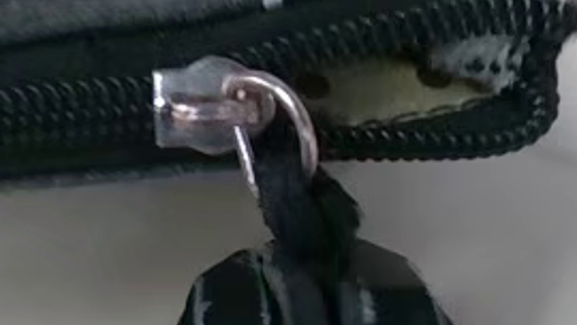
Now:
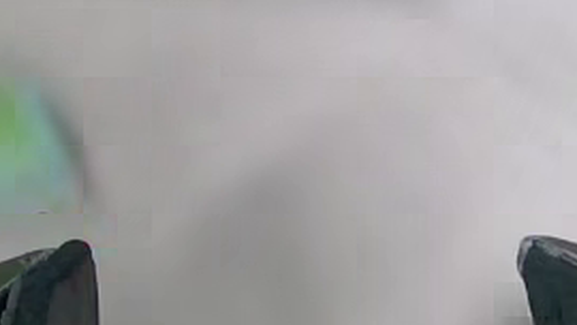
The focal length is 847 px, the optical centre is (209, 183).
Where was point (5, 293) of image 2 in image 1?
on the gripper
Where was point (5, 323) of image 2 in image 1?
on the gripper
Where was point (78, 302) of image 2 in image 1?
on the gripper
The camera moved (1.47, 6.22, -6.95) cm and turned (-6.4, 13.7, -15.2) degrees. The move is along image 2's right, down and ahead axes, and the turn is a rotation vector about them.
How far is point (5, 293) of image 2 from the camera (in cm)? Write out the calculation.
Match in image 1: it moves with the camera, so can't triangulate
Estimated depth ≈ 7.7 cm
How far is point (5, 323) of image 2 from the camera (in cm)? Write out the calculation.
Match in image 1: it moves with the camera, so can't triangulate
Estimated depth ≈ 7.3 cm
